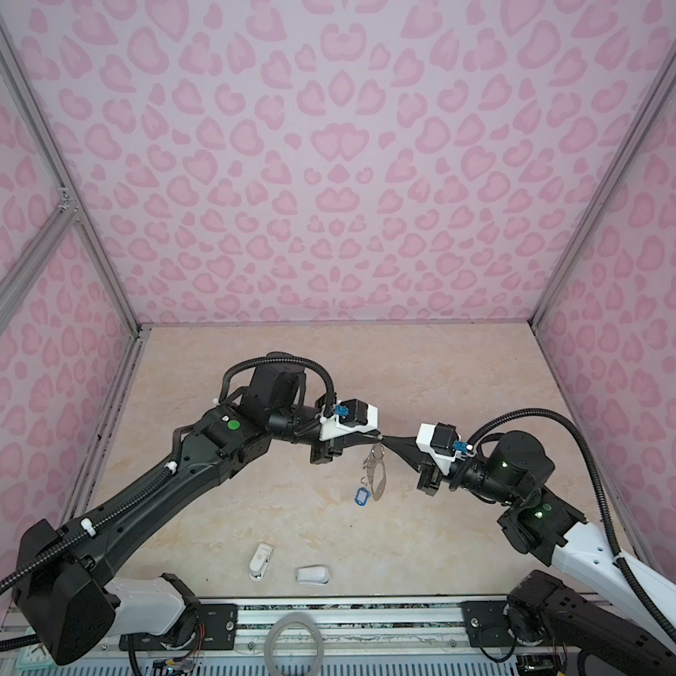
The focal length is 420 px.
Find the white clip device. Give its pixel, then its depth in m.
(259, 563), 0.784 m
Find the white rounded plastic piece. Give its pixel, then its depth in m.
(311, 574), 0.786 m
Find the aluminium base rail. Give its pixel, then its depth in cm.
(384, 635), 74.3 cm
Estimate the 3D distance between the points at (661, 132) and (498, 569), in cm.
90.1
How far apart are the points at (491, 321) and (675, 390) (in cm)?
50.0
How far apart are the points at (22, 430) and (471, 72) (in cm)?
109.7
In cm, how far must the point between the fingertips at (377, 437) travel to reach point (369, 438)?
2.8
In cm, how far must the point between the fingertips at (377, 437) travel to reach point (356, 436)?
5.6
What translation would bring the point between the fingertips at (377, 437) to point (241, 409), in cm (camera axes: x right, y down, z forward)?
-20.1, -5.3, -8.0
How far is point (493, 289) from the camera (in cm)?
117.6
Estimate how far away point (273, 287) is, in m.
1.162
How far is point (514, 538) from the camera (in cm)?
57.5
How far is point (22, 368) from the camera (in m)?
0.822
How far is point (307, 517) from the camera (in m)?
0.877
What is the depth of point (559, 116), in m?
0.840
